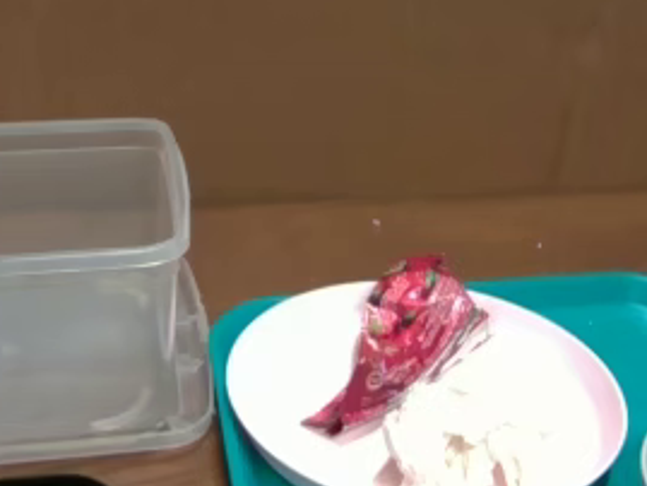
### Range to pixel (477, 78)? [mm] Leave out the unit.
612

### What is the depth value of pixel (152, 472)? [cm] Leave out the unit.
33.8

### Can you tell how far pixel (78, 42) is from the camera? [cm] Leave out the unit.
54.1

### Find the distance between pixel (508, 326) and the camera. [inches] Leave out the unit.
17.2

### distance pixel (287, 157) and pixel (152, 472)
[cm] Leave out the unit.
32.1

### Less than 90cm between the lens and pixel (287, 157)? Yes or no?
Yes

